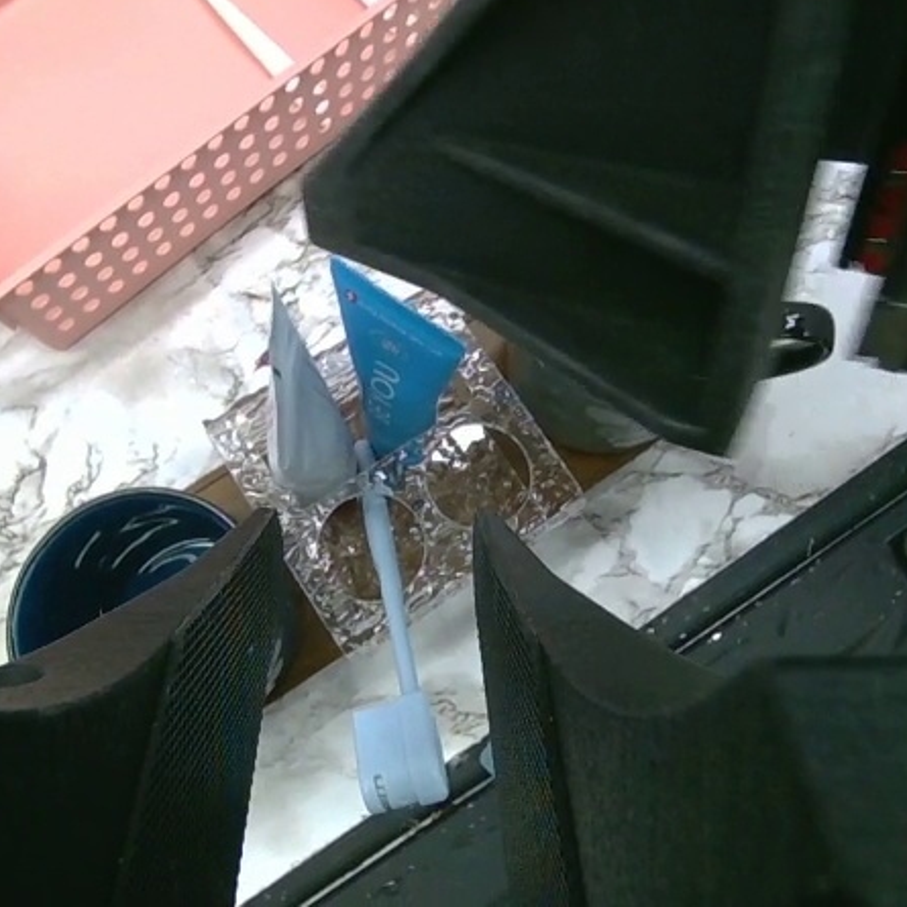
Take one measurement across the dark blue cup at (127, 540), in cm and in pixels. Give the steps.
Physical size: about 7.2 cm
Edges: (9, 605), (203, 499)
Apparent size = sqrt((203 - 9)^2 + (605 - 499)^2) = 221 px
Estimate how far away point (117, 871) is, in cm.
7.0
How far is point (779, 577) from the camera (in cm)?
38.2
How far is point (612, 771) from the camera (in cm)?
5.0
